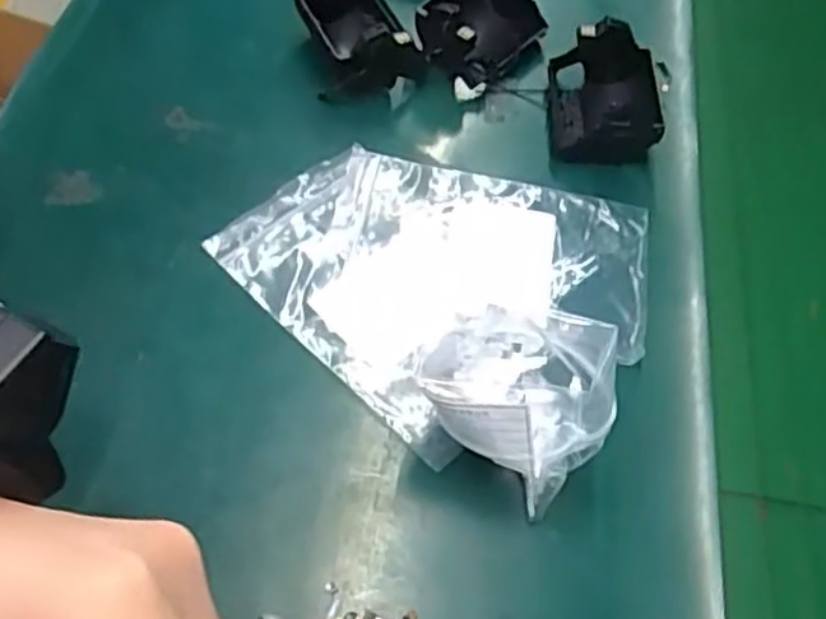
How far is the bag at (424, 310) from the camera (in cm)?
36.4
